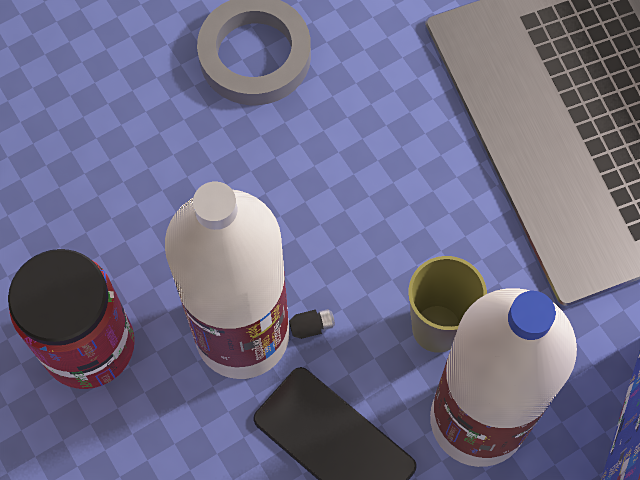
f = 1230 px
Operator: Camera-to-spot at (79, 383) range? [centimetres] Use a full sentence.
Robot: The estimated depth of the spot at (79, 383) from the camera is 109.8 centimetres.
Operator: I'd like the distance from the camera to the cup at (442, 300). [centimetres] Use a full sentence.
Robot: The cup at (442, 300) appears at a camera distance of 113.4 centimetres.
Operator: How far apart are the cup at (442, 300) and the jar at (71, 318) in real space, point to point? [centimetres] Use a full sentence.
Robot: Measured point to point, the cup at (442, 300) and the jar at (71, 318) are 34.4 centimetres apart.
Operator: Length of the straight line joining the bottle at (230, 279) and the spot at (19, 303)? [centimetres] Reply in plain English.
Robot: Straight-line distance, the bottle at (230, 279) to the spot at (19, 303): 20.7 centimetres.
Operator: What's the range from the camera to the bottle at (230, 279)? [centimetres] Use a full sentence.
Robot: The bottle at (230, 279) lies at roughly 89.8 centimetres from the camera.
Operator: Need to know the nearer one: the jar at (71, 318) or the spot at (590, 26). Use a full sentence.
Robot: Comparing the jar at (71, 318) with the spot at (590, 26), the nearer to the camera is the jar at (71, 318).
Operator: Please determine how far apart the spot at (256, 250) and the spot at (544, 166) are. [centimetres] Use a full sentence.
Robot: The Euclidean distance from the spot at (256, 250) to the spot at (544, 166) measures 40.2 centimetres.
